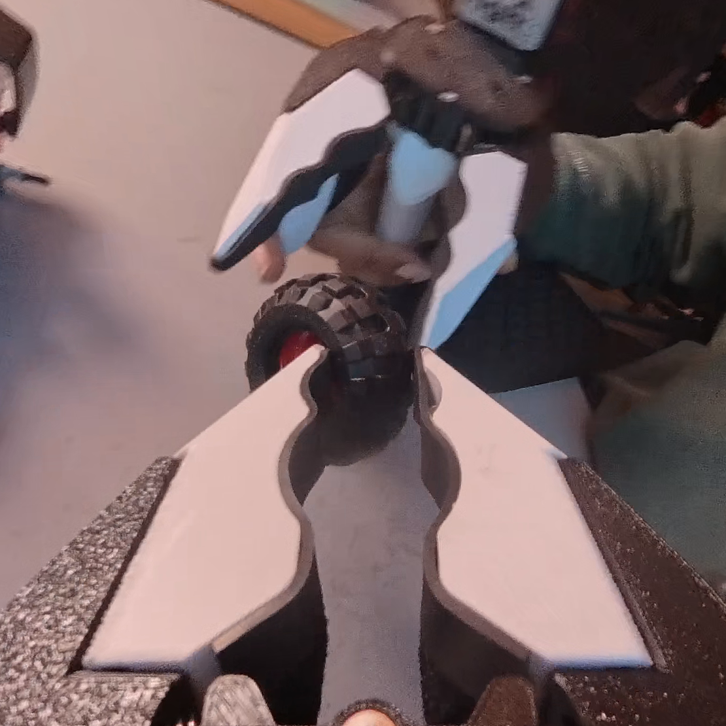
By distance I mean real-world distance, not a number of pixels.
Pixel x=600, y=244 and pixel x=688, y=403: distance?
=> 14.3 centimetres.
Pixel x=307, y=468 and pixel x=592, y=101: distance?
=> 150.1 centimetres.
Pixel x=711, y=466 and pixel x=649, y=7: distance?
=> 138.0 centimetres.
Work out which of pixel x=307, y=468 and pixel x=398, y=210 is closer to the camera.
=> Pixel x=307, y=468.
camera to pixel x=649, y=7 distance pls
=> 122.9 centimetres.
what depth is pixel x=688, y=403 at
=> 26.6 centimetres.
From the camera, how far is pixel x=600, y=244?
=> 36.6 centimetres.
